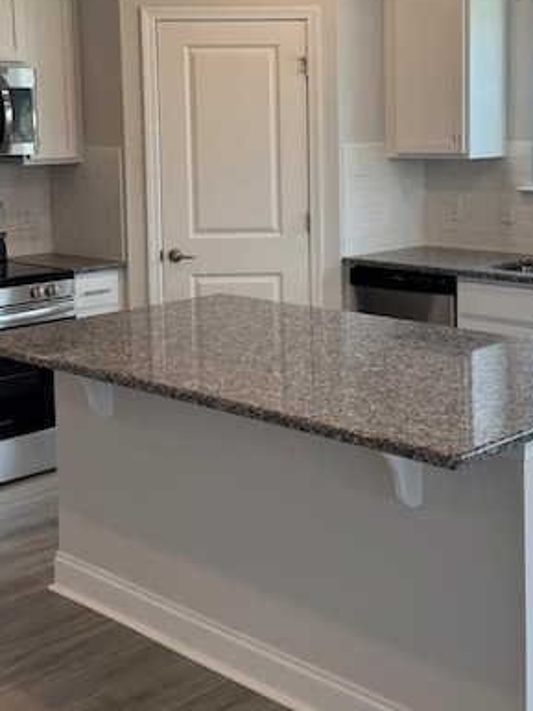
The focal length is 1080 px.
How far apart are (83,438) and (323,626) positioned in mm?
1077

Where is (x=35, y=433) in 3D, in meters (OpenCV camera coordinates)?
(-1.02, 0.33, 4.97)

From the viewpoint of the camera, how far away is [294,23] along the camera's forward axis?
4.93 metres

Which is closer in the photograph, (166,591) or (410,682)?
(410,682)

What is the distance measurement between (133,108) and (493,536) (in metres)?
3.20

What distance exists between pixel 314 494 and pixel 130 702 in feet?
2.58

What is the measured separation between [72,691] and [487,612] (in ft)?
4.18

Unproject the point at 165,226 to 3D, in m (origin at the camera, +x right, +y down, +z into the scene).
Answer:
(-0.48, -0.61, 5.13)

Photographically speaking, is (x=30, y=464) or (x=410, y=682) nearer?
(x=410, y=682)

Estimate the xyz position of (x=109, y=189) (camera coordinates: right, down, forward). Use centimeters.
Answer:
(-75, -80, 520)

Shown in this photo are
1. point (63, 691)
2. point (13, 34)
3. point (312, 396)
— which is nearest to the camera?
point (312, 396)

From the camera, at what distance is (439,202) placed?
546 cm

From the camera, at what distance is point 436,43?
16.2ft

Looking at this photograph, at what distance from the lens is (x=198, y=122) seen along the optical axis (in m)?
5.05

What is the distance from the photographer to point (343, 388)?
2.59 m

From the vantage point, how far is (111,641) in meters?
3.44

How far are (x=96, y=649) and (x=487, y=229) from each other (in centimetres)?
286

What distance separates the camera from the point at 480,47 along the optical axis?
4.89m

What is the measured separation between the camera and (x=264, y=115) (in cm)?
503

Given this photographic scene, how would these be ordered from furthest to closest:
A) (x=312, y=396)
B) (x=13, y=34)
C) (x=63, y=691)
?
(x=13, y=34) → (x=63, y=691) → (x=312, y=396)

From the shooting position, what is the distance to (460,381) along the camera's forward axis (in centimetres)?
263

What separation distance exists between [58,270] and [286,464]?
231 cm
